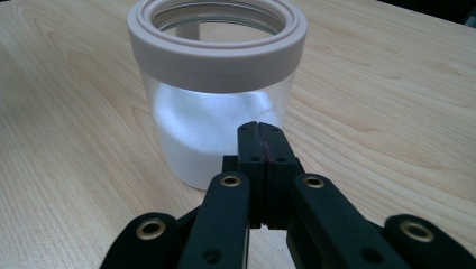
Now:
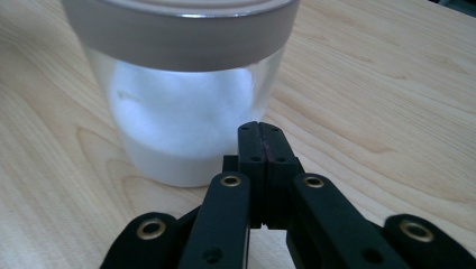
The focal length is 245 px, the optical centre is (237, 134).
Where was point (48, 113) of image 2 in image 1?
[113, 98]
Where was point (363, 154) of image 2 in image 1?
[351, 131]
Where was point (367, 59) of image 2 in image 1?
[365, 64]
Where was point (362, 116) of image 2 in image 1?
[354, 105]
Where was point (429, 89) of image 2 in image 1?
[420, 86]
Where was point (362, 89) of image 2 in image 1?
[357, 86]
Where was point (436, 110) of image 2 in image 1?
[424, 102]
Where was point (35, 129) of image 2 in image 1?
[105, 107]
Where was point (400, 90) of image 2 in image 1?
[392, 87]
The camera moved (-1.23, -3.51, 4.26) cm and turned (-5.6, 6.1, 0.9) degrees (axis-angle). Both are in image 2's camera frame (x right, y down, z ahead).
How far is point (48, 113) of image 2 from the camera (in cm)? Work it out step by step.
Match in image 1: (113, 98)
Lens distortion: small
With the camera's turn undone = (113, 98) rotated by (5.6, -6.1, -0.9) degrees = (74, 72)
Shift in y = 72 − 113 = -41 px
Pixels from centre = 72 − 134 = -62 px
Depth = (focal length × move down − pixels from centre × move ahead) ÷ shift = (245 × (-3.51) − (-62) × 4.26) ÷ (-41) = (-859.95 − (-264.12)) ÷ (-41) = -595.83 ÷ (-41) = 14.5 cm
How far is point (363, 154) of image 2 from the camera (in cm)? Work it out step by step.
Match in image 1: (351, 131)
Lens distortion: small
With the camera's turn undone = (351, 131) rotated by (5.6, -6.1, -0.9) degrees = (321, 106)
Shift in y = 106 − 154 = -48 px
Pixels from centre = 106 − 134 = -28 px
Depth = (focal length × move down − pixels from centre × move ahead) ÷ shift = (245 × (-3.51) − (-28) × 4.26) ÷ (-48) = (-859.95 − (-119.28)) ÷ (-48) = -740.67 ÷ (-48) = 15.4 cm
